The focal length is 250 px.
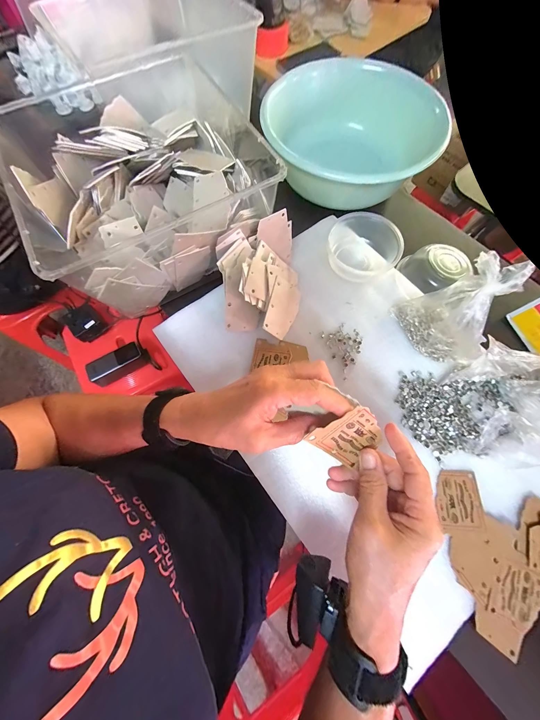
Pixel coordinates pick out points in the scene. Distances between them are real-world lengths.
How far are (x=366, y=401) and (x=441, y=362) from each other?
12.8 cm

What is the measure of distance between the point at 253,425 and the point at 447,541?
0.29m

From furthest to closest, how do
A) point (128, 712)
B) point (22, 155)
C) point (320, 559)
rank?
1. point (22, 155)
2. point (320, 559)
3. point (128, 712)

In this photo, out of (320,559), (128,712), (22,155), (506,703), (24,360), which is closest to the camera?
(128,712)

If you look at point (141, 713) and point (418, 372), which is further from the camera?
point (418, 372)

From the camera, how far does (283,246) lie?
1.260 feet

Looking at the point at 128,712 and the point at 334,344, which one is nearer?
the point at 128,712

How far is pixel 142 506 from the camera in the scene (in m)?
0.24

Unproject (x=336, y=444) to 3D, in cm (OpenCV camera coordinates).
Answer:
(6.1, 7.7, 22.3)

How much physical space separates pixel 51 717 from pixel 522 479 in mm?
464

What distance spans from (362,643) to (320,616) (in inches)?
1.87

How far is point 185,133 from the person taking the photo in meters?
0.38

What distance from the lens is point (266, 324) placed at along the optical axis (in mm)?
339

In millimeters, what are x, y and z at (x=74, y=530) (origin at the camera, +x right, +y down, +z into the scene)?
(-135, 118, 169)

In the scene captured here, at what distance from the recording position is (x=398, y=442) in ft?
0.73

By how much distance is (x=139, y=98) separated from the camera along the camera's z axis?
0.56m

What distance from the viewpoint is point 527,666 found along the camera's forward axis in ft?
0.94

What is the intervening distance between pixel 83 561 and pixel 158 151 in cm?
51.7

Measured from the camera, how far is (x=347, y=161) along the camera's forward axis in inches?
20.06

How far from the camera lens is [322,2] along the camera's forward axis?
2.433 ft

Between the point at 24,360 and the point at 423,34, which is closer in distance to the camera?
the point at 423,34

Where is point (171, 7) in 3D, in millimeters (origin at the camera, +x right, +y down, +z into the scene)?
(-227, -812, 565)

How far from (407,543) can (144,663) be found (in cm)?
19.1
